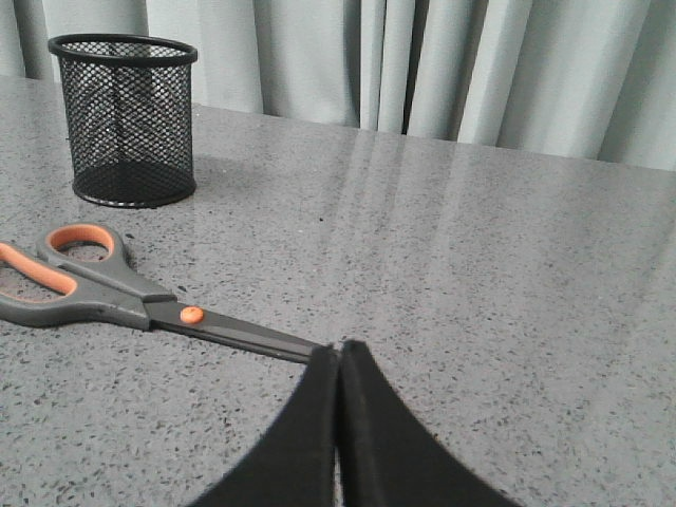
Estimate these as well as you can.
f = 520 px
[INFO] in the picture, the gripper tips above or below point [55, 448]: Above.
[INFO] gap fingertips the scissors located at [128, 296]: 6.4 inches.
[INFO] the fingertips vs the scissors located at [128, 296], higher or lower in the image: Lower.
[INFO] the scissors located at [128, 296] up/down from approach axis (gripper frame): Down: 1.5 inches.
